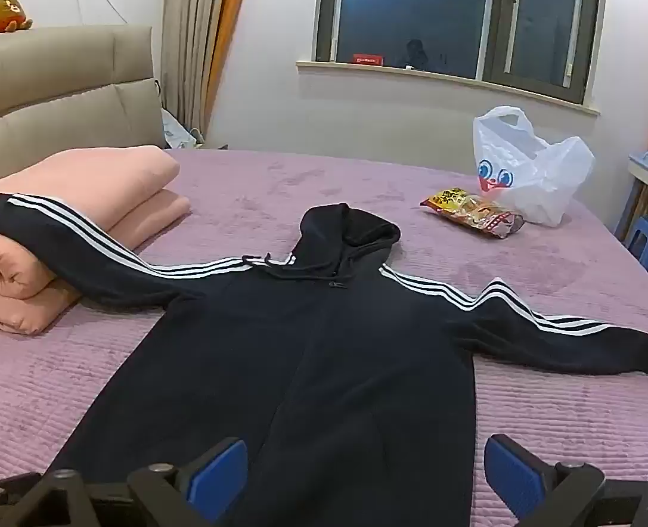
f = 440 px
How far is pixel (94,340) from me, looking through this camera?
Looks like 0.658m.
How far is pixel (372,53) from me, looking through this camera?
Looks like 2.235m.
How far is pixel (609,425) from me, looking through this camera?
Looks like 0.505m.
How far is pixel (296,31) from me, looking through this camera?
Looks like 2.203m.
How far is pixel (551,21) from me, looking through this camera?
Looks like 1.922m.
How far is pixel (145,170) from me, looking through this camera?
Looks like 1.013m.
